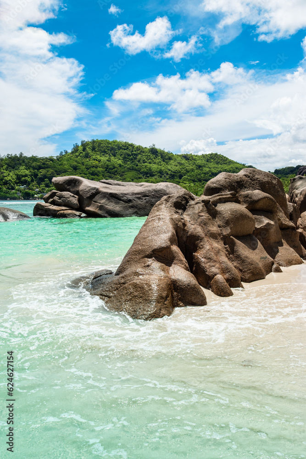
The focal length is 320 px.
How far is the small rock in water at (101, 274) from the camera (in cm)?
561.7
